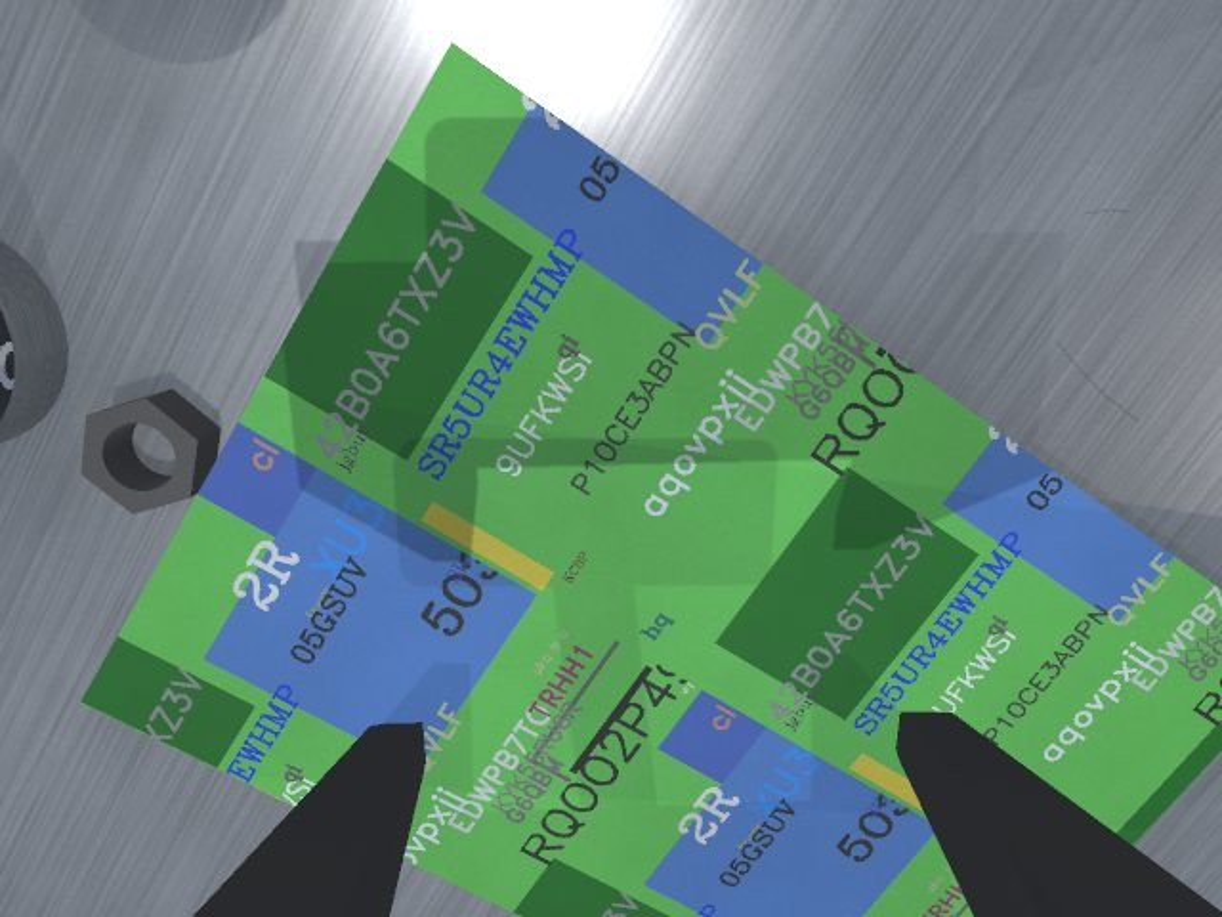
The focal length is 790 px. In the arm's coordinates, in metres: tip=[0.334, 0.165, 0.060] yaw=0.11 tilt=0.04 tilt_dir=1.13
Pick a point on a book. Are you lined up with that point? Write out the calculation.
Book: pixel (642, 558)
Where the gripper would land: (636, 600)
Error right in the picture ≈ 0.001 m
Error up in the picture ≈ 0.008 m
Picture right, in the arm's axes = (cos(yaw), sin(yaw)) = (cos(0.11), sin(0.11)) = (0.994, 0.110)
Picture up, in the arm's axes = (-sin(yaw), cos(yaw)) = (-0.110, 0.994)
Move = error right · picture right + error up · picture up = 0.001 · (0.994, 0.110) + 0.008 · (-0.110, 0.994) = (0.000, 0.008) m
Target = tip + move = (0.334, 0.165) + (0.000, 0.008) = (0.334, 0.173) m
Length of the move = √(0.000² + 0.008²) = 0.008 m
Lined up (within 0.02 m)? 0.008 < 0.02, so yes
